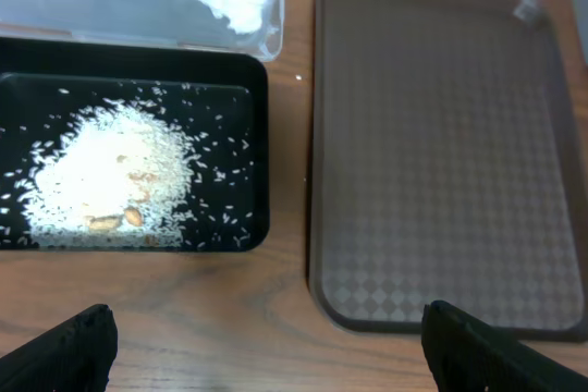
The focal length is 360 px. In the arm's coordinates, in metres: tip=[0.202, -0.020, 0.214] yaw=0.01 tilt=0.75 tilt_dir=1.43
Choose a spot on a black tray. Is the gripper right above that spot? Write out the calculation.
Black tray: pixel (10, 74)
Where the gripper would land: (228, 307)
Gap right in the picture ≈ -0.220 m
Gap up in the picture ≈ 0.211 m
Picture right, in the arm's axes = (cos(yaw), sin(yaw)) = (cos(0.01), sin(0.01)) = (1.000, 0.010)
Picture up, in the arm's axes = (-sin(yaw), cos(yaw)) = (-0.010, 1.000)
Move = gap right × picture right + gap up × picture up = -0.220 × (1.000, 0.010) + 0.211 × (-0.010, 1.000) = (-0.222, 0.209) m
Target = tip + move = (0.202, -0.020) + (-0.222, 0.209) = (-0.020, 0.189) m
Length of the move = √((-0.222)² + 0.209²) = 0.305 m
Lined up (within 0.02 m)? 0.305 ≥ 0.02, so no
